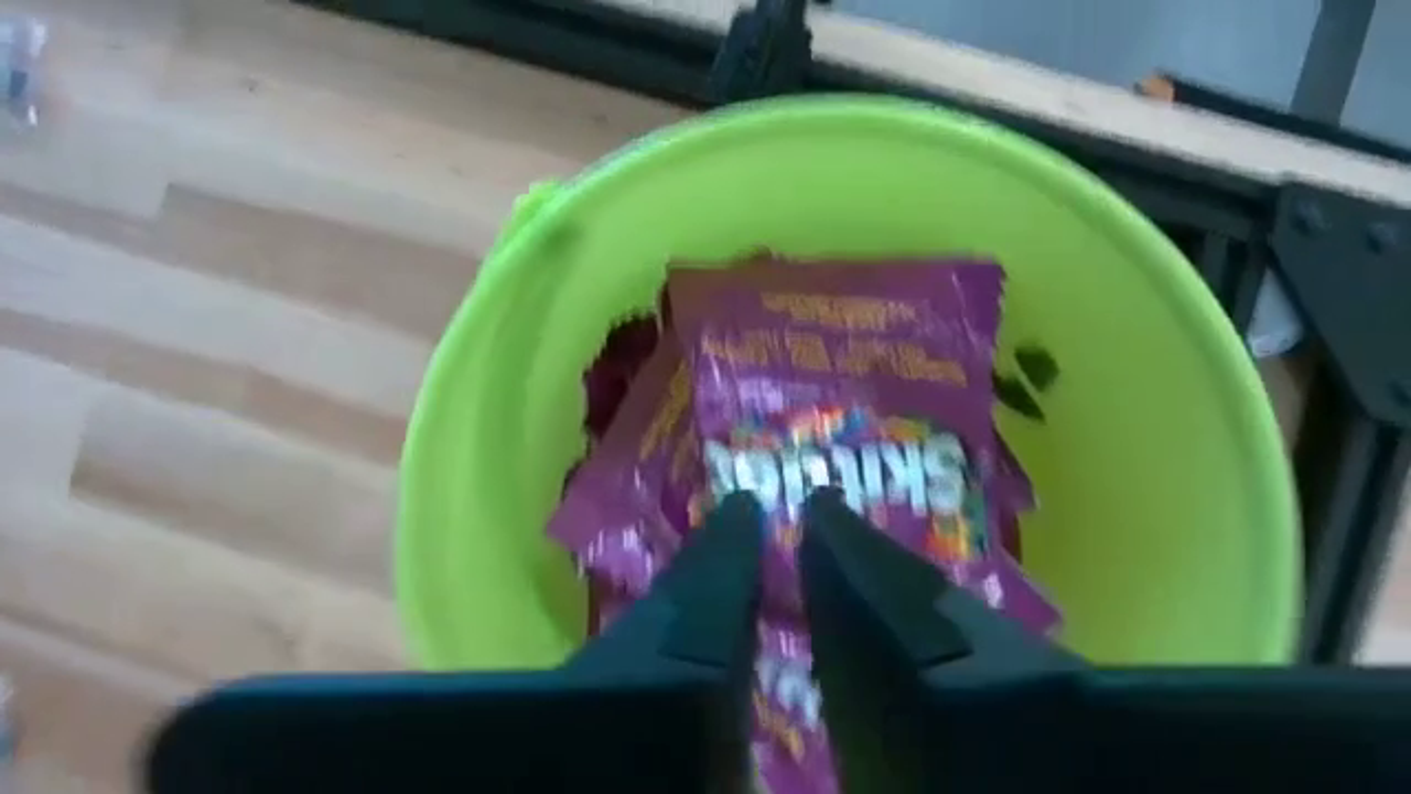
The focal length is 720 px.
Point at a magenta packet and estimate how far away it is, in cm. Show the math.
Pixel: (841, 353)
Edge pixels: (702, 440), (993, 435)
Span in pixels = sqrt((993 - 702)^2 + (440 - 435)^2) = 291 px
Physical span: about 6.3 cm
Distance = focal length * physical span / span in pixels = 720 * 6.3 / 291 = 15.6 cm
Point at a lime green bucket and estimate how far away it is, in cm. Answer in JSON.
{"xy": [834, 175], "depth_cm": 12.9}
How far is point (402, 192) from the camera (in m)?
0.239
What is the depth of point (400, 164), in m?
0.239
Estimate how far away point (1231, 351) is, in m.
0.115
